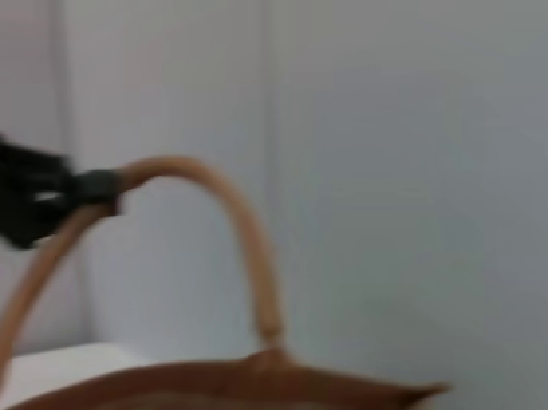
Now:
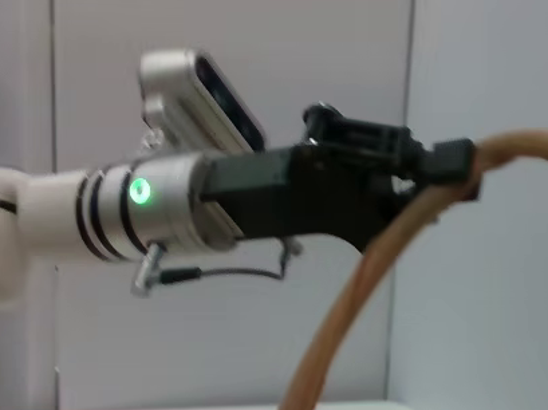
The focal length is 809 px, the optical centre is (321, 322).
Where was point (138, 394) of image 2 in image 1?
out of view
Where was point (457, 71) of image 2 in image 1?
out of view
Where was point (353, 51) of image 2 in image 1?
out of view
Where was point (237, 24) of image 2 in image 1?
out of view
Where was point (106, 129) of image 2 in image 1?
out of view
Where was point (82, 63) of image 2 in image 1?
out of view
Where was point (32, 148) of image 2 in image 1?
out of view
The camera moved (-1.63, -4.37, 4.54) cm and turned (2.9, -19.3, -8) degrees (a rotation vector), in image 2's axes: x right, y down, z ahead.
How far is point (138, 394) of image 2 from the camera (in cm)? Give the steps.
Same point in image 1: out of view, so can't triangulate
Depth ~ 90.9 cm
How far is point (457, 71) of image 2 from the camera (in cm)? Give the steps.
Same point in image 1: out of view, so can't triangulate
Depth ~ 85.2 cm
